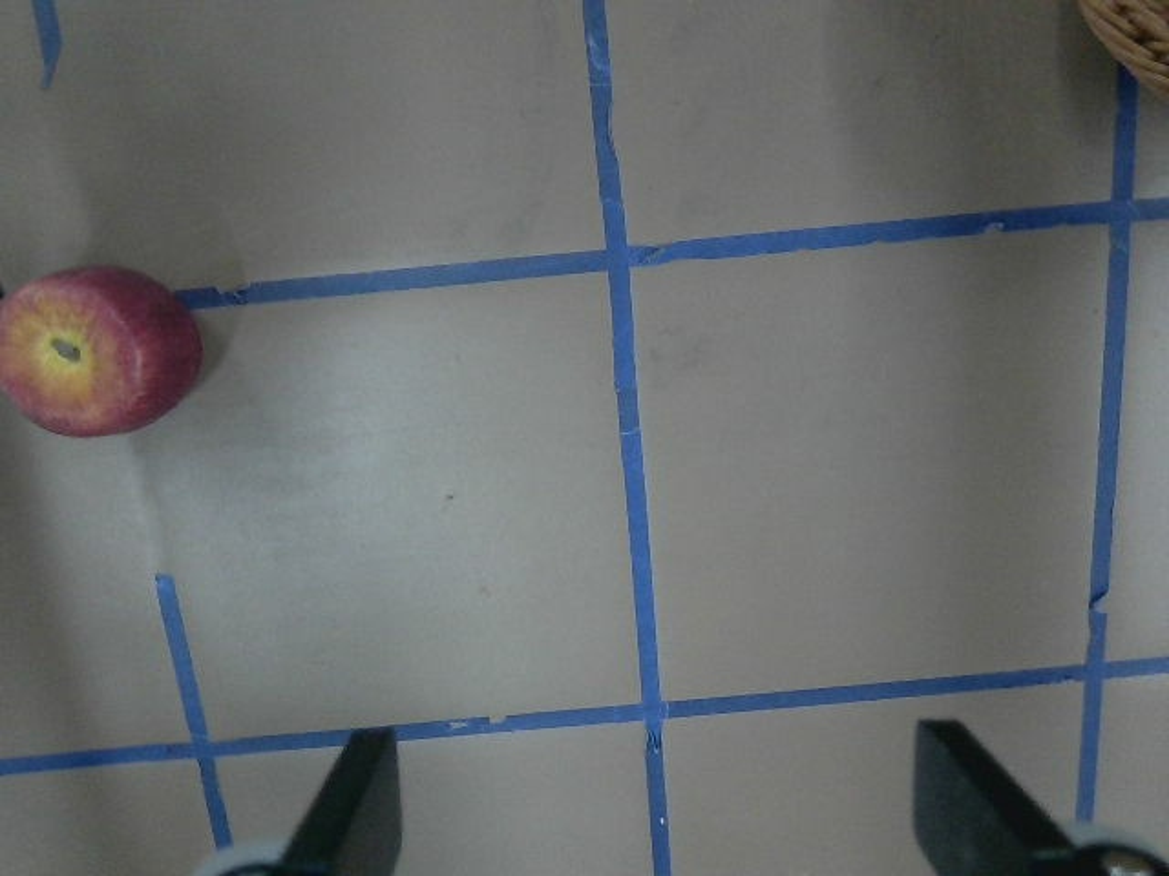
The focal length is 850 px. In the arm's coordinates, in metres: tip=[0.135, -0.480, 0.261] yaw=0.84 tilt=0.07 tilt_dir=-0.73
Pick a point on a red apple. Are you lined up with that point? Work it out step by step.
Red apple: at (99, 345)
Spot straight below the gripper: (613, 461)
Gap right in the image ≈ -0.210 m
Gap up in the image ≈ 0.066 m
Image right, in the arm's axes = (cos(yaw), sin(yaw)) = (cos(0.84), sin(0.84)) = (0.667, 0.745)
Image up, in the arm's axes = (-sin(yaw), cos(yaw)) = (-0.745, 0.667)
Move = gap right × image right + gap up × image up = -0.210 × (0.667, 0.745) + 0.066 × (-0.745, 0.667) = (-0.189, -0.112) m
Goal = tip + move = (0.135, -0.480) + (-0.189, -0.112) = (-0.054, -0.592) m
Distance to move = √((-0.189)² + (-0.112)²) = 0.220 m
Lined up (within 0.02 m)? 0.220 ≥ 0.02, so no
